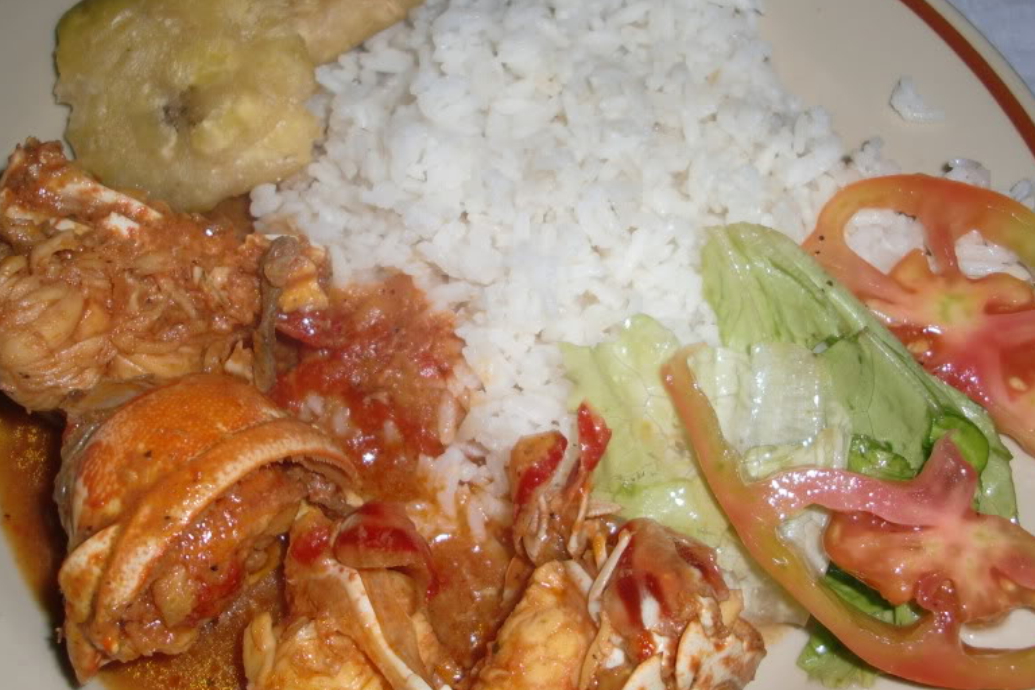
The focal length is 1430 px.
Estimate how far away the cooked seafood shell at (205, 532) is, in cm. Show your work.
Endpoints: (184, 377), (184, 651)
True span ≈ 4.8 cm
Span in pixels = 651 - 377 = 274 px
Depth = focal length × true span / span in pixels = 1430 × 4.8 / 274 = 25.1 cm
